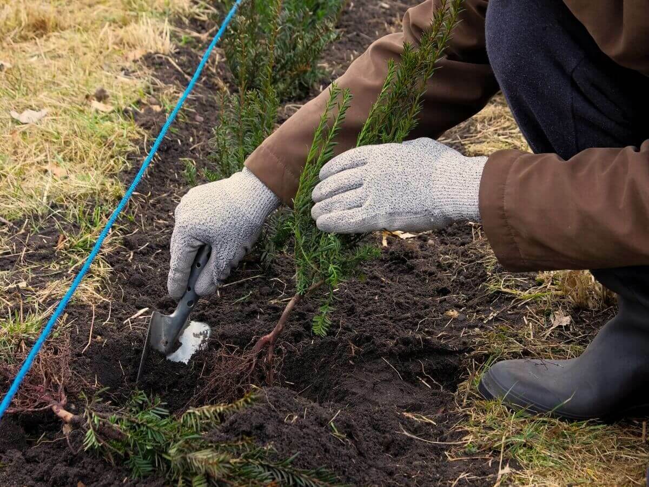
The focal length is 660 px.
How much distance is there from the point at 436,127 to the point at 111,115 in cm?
199

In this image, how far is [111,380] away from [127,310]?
36 centimetres

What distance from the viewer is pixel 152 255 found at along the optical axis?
2.87m

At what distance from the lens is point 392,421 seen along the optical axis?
209 centimetres

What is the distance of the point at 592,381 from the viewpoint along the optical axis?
216 centimetres

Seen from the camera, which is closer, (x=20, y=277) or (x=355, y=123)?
(x=355, y=123)

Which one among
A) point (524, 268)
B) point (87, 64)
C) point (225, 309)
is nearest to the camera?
point (524, 268)

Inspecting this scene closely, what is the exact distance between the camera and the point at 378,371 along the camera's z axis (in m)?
2.35

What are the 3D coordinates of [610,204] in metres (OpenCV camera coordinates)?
(0.72, -0.10, 1.68)

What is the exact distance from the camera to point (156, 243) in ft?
9.61

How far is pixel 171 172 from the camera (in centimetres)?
338

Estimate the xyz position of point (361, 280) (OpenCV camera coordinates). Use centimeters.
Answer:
(11, 11, 205)

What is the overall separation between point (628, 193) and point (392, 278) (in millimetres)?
1313

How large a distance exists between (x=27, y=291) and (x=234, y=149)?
984 millimetres

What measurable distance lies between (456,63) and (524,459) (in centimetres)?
125

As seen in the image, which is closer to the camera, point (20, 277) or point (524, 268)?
point (524, 268)

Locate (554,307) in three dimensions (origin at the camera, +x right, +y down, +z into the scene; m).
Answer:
(0.92, 0.25, 2.65)

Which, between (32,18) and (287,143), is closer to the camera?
(287,143)

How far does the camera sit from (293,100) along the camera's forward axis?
4.15 meters

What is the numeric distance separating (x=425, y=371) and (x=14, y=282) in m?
1.62

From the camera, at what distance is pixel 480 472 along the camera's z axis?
6.33ft

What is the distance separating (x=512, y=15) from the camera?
1965mm

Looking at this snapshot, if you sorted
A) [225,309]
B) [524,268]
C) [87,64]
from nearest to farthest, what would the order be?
[524,268] < [225,309] < [87,64]
